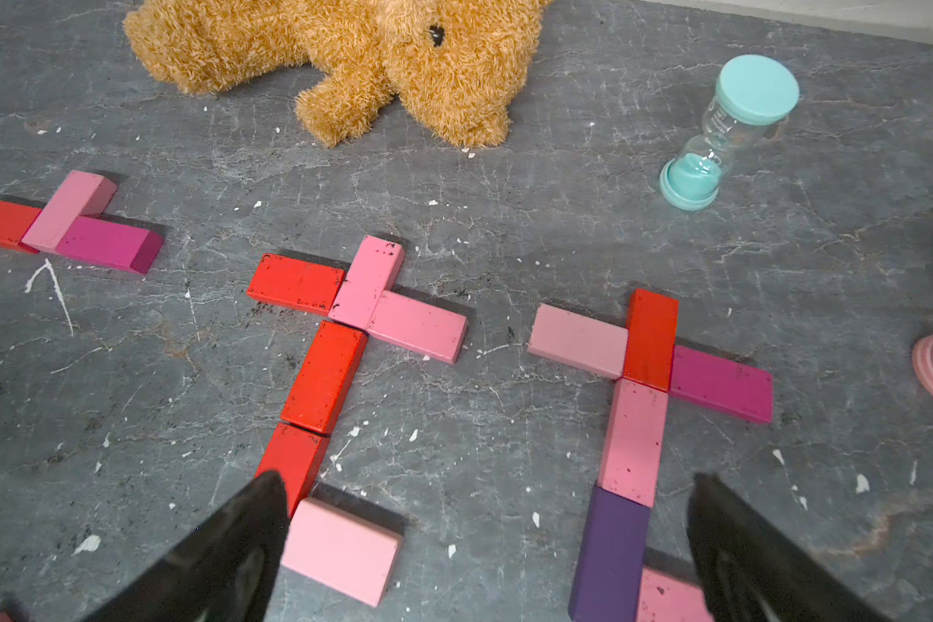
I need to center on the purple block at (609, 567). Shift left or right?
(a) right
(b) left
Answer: (a) right
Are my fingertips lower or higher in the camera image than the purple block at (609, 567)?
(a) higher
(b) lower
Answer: (a) higher
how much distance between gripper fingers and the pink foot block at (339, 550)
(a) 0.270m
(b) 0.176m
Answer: (b) 0.176m
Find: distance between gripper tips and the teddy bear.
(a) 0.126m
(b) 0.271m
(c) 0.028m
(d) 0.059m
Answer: (b) 0.271m
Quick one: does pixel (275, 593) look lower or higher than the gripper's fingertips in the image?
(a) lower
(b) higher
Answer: (a) lower
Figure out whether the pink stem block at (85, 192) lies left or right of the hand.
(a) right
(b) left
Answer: (b) left
